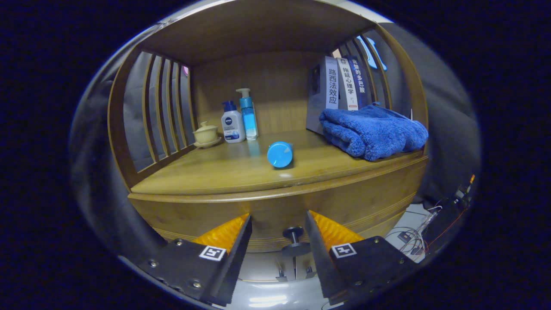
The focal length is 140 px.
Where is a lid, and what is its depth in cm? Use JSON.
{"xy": [280, 150], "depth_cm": 17.2}
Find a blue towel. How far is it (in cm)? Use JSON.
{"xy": [372, 131], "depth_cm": 15.1}
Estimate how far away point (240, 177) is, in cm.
16.5
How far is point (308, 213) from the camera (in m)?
0.132
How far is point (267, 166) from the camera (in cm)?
18.8
